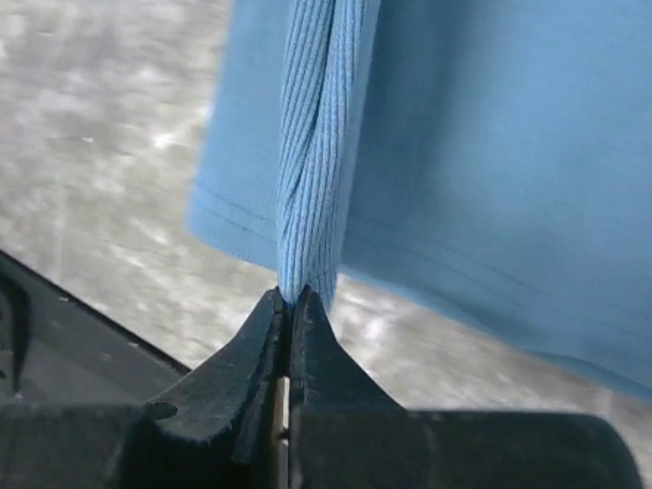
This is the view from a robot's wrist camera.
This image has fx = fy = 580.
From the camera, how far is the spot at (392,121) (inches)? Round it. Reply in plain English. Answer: Approximately 6 in.
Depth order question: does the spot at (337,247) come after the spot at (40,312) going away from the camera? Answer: no
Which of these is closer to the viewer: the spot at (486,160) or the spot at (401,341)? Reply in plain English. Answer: I'd say the spot at (486,160).
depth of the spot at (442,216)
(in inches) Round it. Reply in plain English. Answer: 7 in or so.
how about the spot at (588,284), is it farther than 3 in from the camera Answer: yes
